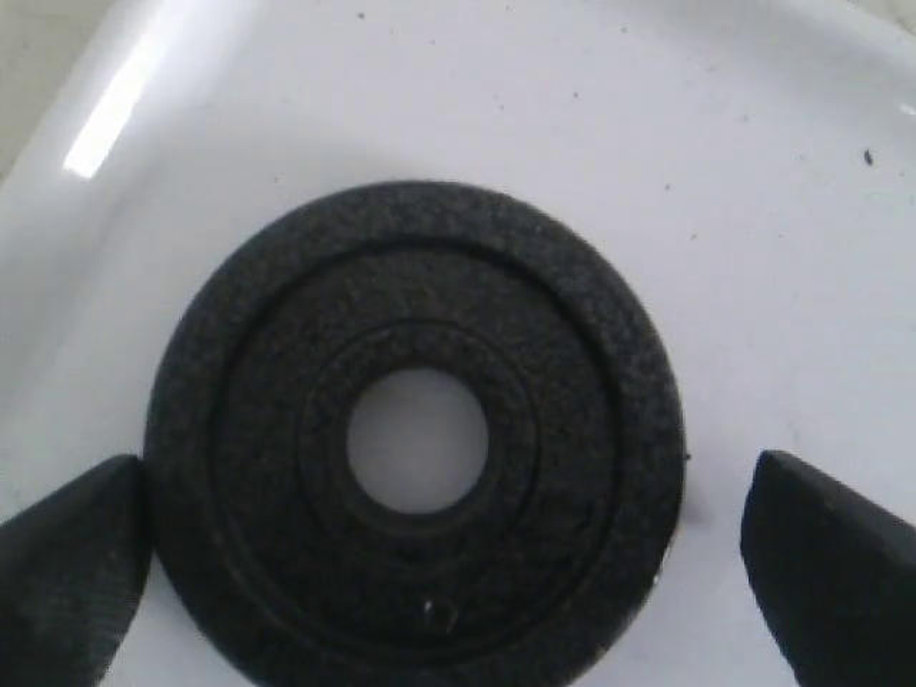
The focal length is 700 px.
Operator: To reach the black plate at pixel (417, 438), how far do I go left or right, up or down, forward or back (millimetres)? Count right and down and forward as positive.
Robot: (-6, -6, +9)
